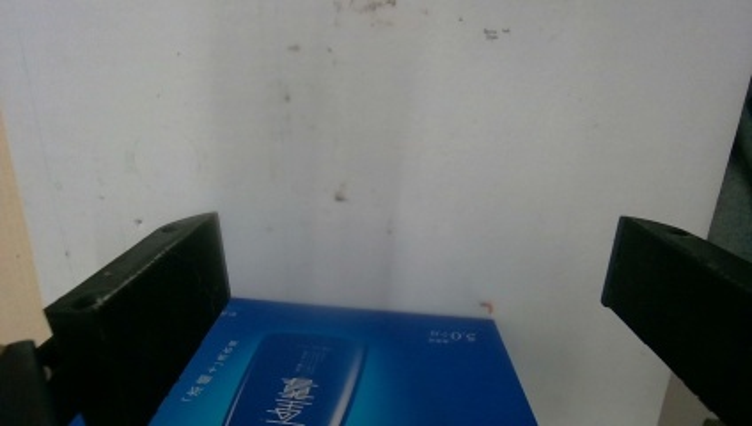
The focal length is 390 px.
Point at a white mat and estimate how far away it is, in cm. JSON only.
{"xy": [399, 134], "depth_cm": 26.0}
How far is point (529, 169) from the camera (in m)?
0.260
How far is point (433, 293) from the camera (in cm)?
28.7
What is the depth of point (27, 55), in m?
0.262
